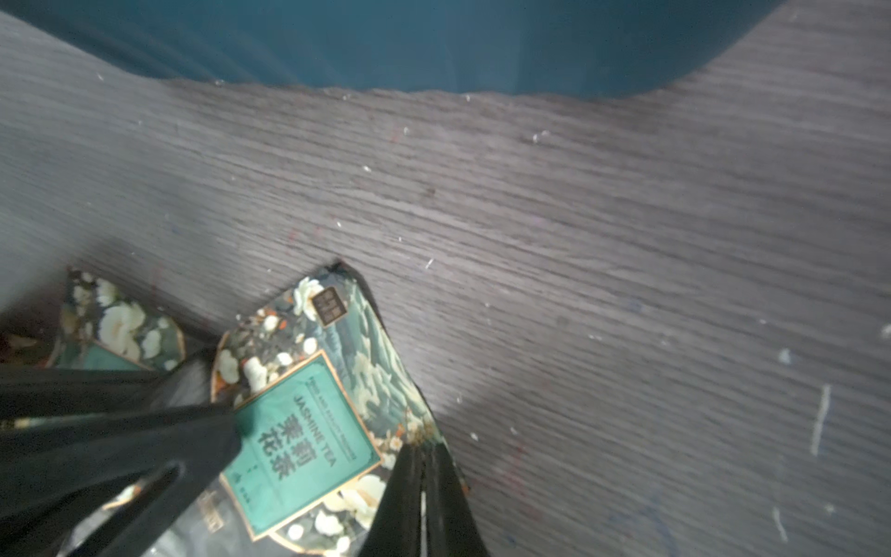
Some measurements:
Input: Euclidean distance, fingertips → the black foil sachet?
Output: ~0.044m.
